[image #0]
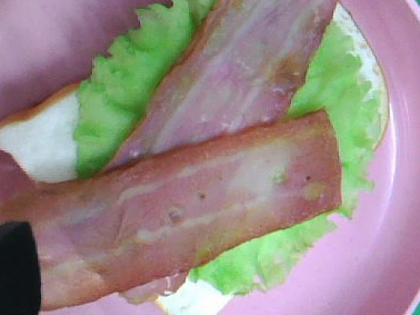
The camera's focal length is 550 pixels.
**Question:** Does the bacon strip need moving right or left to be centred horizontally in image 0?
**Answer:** right

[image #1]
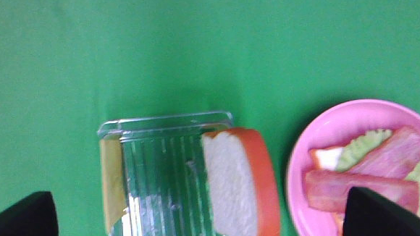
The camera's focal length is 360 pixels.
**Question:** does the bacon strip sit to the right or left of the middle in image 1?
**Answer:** right

